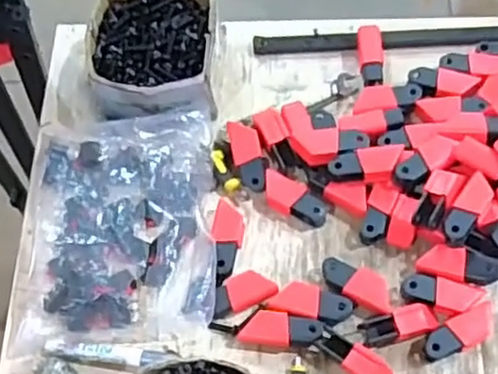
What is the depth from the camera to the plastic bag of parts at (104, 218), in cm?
72.3
